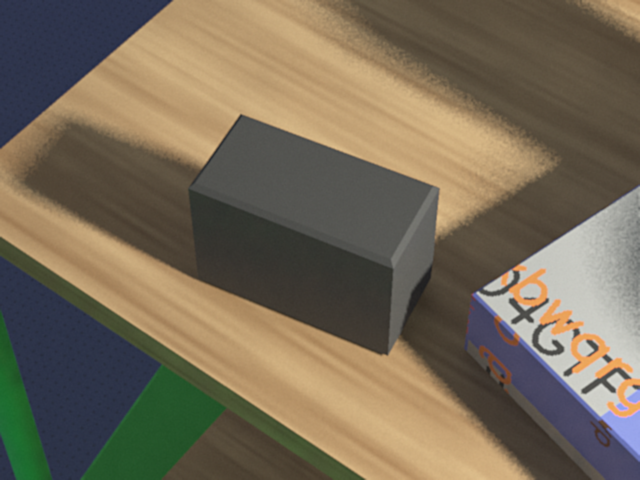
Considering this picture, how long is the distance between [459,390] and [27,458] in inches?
8.49

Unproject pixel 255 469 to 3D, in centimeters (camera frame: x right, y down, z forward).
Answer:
(-3.0, 10.6, 68.8)

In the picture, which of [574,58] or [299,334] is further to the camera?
[574,58]

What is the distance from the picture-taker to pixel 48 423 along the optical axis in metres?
1.691

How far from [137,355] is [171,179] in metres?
1.320

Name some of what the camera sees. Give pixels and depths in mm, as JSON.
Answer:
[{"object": "block", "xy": [314, 232], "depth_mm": 379}]

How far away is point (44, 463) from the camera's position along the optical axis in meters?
0.567

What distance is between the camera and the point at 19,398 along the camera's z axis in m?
0.525

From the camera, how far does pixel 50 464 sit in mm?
1659

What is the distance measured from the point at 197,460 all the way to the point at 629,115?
1.017 ft

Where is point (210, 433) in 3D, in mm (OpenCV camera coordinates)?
(-51, 91, 700)

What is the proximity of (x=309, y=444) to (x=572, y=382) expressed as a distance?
7.2cm

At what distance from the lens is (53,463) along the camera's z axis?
166.0 centimetres

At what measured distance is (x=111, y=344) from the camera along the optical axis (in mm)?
1755

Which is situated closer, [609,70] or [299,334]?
[299,334]

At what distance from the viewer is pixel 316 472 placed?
687mm

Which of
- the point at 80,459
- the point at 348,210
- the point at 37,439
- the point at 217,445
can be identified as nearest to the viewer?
the point at 348,210

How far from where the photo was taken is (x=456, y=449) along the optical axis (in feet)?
1.279
